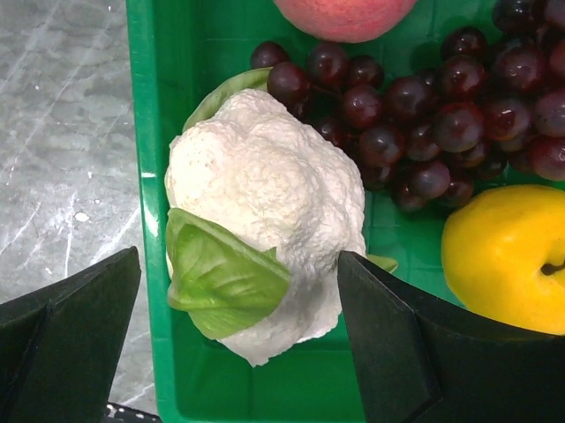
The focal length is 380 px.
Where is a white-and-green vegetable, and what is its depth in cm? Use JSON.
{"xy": [266, 187], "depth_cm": 13.2}
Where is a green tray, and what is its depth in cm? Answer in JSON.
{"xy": [195, 37], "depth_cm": 20.9}
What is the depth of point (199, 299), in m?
0.13
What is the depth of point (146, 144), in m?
0.17
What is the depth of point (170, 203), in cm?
14.5
